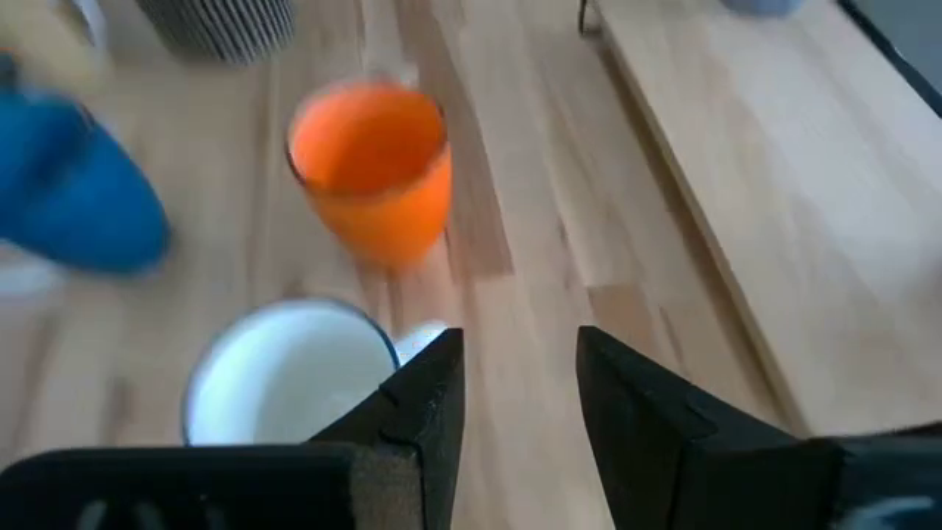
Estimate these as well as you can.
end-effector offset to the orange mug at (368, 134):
8.0 centimetres left / 2.9 centimetres up / 20.9 centimetres forward
